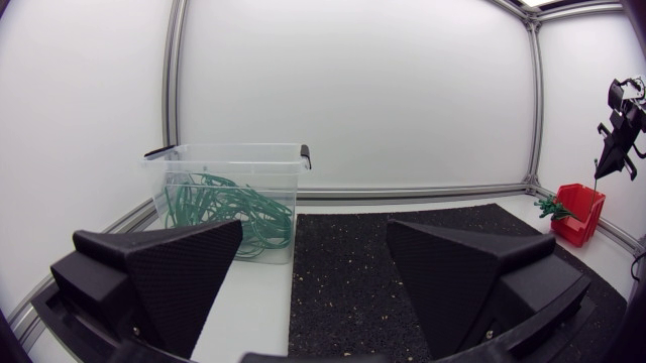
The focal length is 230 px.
depth to pixel 421,245: 73 millimeters
depth to pixel 258,233: 330 millimeters
depth to pixel 276,240: 335 millimeters
